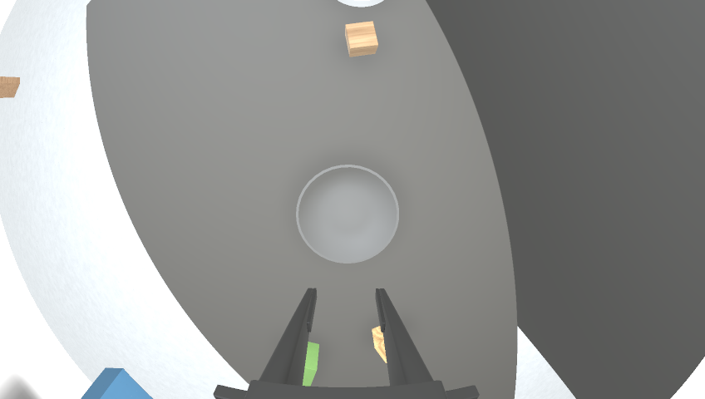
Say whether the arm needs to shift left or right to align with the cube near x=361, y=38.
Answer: Right.
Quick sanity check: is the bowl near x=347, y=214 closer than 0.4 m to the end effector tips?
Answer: Yes.
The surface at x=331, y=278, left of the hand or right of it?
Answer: Left.
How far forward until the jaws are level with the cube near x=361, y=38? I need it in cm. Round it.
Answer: Approximately 15 cm.
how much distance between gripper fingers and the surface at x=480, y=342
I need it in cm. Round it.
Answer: Approximately 42 cm.
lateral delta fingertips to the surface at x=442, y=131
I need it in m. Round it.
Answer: 0.13 m right.
